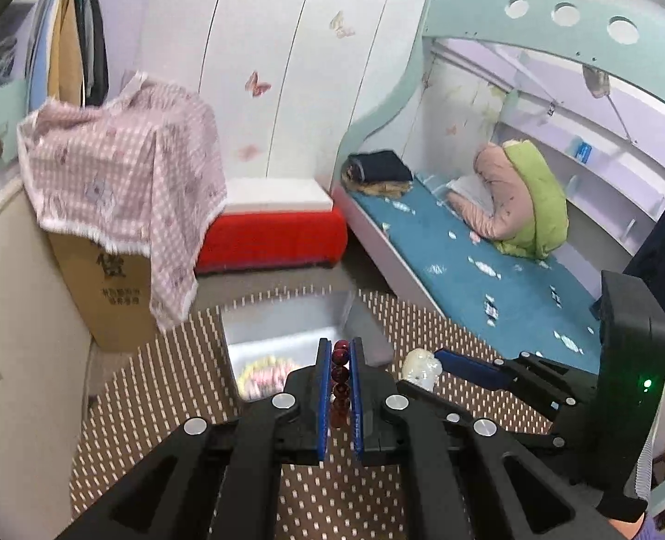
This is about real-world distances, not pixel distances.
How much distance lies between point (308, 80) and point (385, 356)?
1393 millimetres

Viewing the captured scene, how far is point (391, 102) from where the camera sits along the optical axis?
4.467 ft

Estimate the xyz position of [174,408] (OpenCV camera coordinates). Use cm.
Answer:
(-15.4, 13.2, 22.2)

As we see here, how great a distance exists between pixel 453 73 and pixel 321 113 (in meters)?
0.877

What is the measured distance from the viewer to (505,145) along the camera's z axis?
1251mm

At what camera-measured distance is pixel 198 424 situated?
66mm

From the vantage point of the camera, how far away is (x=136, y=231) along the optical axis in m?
0.585

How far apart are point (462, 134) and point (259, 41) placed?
4.592 feet

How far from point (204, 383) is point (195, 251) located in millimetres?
747

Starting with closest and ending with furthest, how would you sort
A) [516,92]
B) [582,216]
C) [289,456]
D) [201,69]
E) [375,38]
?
1. [289,456]
2. [201,69]
3. [375,38]
4. [582,216]
5. [516,92]

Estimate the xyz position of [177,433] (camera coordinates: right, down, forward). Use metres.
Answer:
(-0.044, 0.045, 0.061)

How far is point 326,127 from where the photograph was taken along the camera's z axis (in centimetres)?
138.9

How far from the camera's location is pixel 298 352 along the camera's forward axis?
1.009ft

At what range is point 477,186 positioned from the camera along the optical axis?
4.575 ft

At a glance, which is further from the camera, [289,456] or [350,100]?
[350,100]

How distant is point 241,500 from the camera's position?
43 millimetres

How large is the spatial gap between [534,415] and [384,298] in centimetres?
27.9

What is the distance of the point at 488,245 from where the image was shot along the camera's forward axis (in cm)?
129.4

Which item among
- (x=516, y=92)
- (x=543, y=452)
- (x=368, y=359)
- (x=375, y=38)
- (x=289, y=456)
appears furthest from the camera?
(x=516, y=92)

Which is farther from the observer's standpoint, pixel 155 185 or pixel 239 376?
pixel 155 185

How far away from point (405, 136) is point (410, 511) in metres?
1.785

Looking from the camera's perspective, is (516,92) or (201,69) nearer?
(201,69)

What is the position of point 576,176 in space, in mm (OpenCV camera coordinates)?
(1409, -559, 1144)
